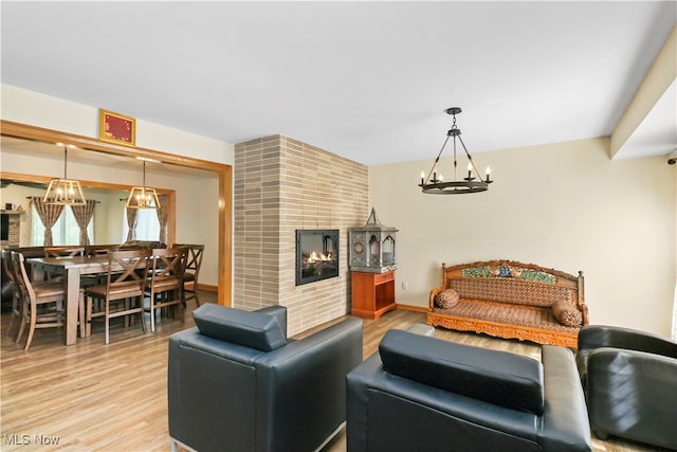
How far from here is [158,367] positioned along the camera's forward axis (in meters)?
2.91

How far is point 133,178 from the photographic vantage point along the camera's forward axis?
621 cm

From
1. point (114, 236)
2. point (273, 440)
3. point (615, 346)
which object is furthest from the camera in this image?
point (114, 236)

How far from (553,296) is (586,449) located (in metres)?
3.52

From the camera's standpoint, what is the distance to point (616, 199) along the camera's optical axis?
3.73 metres

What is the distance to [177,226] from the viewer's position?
6.80 m

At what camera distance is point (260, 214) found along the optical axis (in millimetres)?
3852

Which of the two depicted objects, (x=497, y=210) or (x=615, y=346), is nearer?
(x=615, y=346)

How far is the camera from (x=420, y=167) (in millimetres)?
5004

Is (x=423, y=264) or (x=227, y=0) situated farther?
(x=423, y=264)

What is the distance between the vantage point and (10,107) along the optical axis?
2.40 metres

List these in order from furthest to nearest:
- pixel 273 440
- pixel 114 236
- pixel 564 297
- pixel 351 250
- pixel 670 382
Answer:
pixel 114 236 > pixel 351 250 > pixel 564 297 > pixel 670 382 > pixel 273 440

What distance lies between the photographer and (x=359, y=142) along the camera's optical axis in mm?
4047

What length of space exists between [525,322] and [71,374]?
4541 millimetres

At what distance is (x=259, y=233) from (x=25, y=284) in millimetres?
2426

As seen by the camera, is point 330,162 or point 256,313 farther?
point 330,162

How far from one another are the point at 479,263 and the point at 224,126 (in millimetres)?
3735

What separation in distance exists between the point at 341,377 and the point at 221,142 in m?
3.23

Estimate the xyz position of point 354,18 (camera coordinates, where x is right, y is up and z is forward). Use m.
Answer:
(0.09, 1.10, 1.66)

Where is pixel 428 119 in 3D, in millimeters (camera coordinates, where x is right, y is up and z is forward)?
(908, 1073, 3148)

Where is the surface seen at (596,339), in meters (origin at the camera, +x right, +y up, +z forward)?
(2.01, -0.88, 2.45)

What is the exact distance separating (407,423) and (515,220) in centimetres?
385

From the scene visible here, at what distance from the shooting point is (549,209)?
13.5 ft
